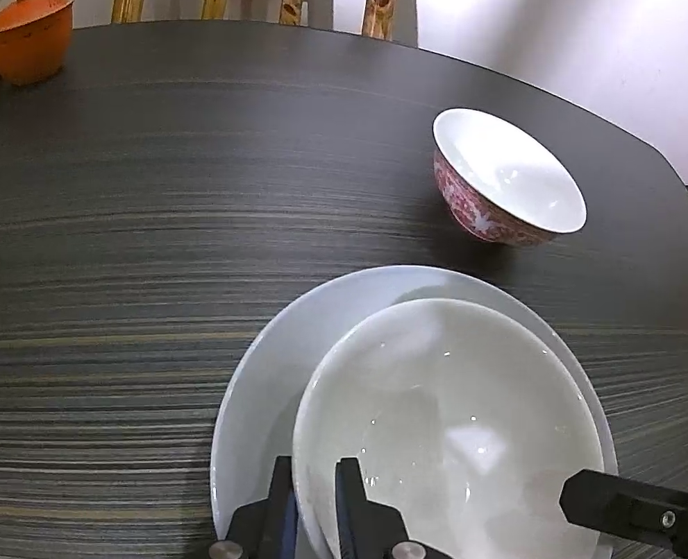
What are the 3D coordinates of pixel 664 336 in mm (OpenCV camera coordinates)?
(281, 35, 294)

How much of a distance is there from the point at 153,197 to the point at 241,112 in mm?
106

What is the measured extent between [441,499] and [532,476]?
0.115 feet

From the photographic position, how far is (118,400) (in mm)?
155

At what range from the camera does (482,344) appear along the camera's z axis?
14.4 cm

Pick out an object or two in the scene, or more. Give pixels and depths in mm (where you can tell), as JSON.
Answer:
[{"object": "white plate", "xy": [267, 403], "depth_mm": 113}, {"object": "large bowl", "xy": [450, 437], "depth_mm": 143}, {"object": "dark table", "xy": [114, 209], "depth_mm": 211}, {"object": "orange lidded cup", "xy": [28, 32]}]

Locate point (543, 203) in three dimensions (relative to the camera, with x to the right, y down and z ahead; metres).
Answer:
(0.139, -0.058, 0.275)

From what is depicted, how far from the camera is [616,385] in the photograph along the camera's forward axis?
24.1 centimetres

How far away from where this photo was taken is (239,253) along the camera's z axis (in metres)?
0.214

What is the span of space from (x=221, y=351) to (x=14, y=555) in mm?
130

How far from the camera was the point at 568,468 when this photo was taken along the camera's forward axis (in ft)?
0.415

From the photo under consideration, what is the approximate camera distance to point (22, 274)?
6.85 inches

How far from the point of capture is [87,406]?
14.9 centimetres

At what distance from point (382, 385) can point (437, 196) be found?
18.8 centimetres

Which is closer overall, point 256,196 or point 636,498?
point 636,498

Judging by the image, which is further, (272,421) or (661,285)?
(661,285)

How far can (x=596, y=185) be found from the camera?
1.306 feet

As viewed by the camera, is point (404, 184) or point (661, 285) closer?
point (404, 184)
